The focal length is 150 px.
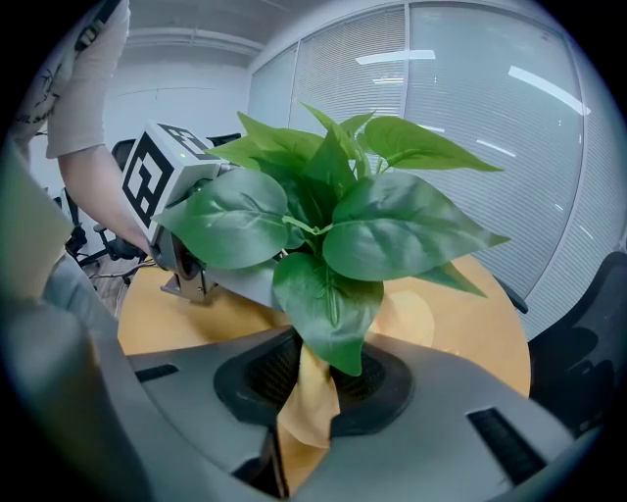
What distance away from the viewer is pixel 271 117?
1.35m

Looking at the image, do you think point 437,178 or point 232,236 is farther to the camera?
point 437,178

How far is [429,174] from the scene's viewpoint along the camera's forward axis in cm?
66.4

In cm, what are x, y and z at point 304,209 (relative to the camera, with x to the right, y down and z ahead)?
(-0.8, -3.0, 10.4)

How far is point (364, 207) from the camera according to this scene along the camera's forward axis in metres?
0.09

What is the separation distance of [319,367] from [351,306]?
5.1cm

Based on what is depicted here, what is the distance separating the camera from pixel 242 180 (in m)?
0.08

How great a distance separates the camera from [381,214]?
0.08 metres

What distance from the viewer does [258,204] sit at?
0.09 metres

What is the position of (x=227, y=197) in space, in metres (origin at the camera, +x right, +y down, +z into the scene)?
(-0.056, -0.034, 0.083)

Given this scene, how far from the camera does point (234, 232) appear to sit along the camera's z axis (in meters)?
0.09

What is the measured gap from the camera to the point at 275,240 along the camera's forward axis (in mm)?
90

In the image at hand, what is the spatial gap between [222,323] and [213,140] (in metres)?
1.55

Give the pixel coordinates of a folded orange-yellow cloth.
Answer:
[308,402]

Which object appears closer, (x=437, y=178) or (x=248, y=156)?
(x=248, y=156)

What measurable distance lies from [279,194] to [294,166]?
2.9cm

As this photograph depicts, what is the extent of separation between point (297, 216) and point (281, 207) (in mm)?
15
